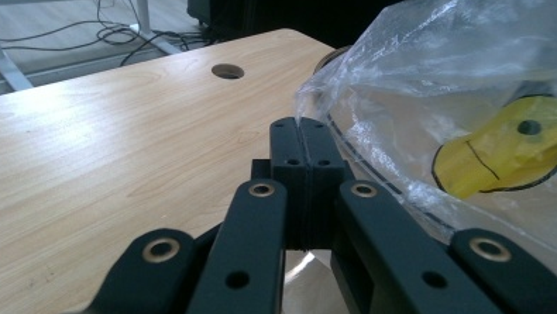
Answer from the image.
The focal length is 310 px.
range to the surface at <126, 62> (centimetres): 160.0
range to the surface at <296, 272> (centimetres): 23.5
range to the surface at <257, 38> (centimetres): 57.2
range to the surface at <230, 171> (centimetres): 30.4
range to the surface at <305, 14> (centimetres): 146.5
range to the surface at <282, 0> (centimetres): 149.0
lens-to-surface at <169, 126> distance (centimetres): 33.9
